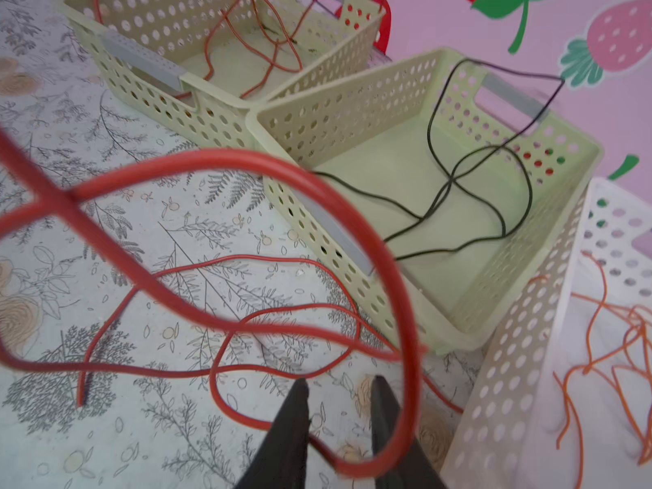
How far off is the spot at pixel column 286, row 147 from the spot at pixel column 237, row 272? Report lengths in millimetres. 112
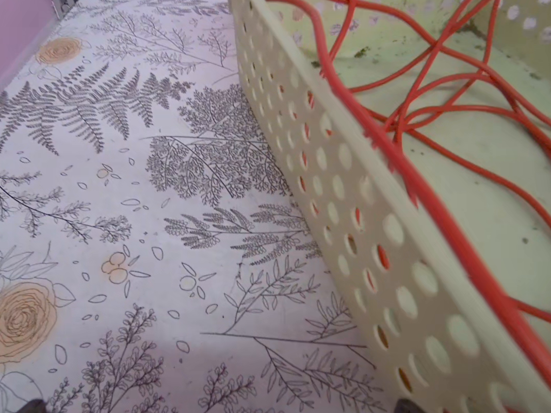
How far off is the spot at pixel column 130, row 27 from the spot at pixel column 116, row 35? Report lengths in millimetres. 16
